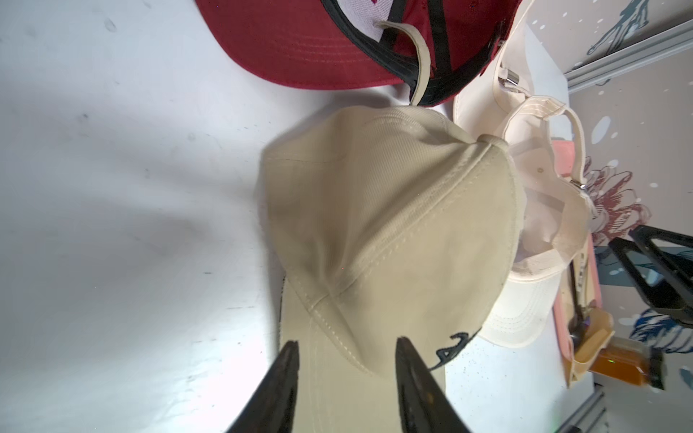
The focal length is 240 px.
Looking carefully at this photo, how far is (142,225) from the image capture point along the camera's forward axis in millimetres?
126

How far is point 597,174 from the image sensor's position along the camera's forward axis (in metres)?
0.622

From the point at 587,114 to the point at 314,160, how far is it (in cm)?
85.7

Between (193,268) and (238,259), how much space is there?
0.077 ft

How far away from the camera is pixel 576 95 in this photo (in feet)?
2.220

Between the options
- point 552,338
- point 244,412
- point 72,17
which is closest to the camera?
point 244,412

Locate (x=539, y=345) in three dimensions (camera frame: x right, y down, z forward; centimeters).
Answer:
(30.9, 20.0, 38.6)

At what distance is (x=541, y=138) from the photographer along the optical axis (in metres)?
0.328

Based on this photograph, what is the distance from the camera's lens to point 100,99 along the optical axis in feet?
0.396

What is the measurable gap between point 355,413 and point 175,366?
0.121 m

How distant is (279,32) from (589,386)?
0.801 metres

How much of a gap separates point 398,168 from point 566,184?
0.335m

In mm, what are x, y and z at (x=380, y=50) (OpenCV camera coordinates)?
(28, -119, 191)

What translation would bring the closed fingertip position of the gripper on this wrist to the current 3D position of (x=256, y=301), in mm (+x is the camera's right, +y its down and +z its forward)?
(-56, 2, 59)

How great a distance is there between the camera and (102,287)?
0.116 meters

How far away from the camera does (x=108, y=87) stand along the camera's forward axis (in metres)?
0.123

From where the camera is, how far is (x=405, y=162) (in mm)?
131

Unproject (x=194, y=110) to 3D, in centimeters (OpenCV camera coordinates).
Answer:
(-8.8, -5.6, 14.3)

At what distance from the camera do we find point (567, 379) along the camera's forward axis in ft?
1.426

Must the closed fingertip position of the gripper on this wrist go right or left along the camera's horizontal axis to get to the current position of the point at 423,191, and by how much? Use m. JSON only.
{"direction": "right", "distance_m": 0.039}

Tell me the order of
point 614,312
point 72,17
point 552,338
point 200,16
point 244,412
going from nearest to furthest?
point 244,412 < point 72,17 < point 200,16 < point 552,338 < point 614,312

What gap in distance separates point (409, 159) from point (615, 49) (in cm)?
88.1

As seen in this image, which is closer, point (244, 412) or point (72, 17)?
point (244, 412)

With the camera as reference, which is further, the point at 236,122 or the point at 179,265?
the point at 236,122

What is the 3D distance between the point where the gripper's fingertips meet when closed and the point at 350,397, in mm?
103

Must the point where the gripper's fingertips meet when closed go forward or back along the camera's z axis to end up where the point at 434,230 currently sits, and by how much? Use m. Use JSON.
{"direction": "forward", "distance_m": 0.028}

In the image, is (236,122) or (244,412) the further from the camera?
(236,122)
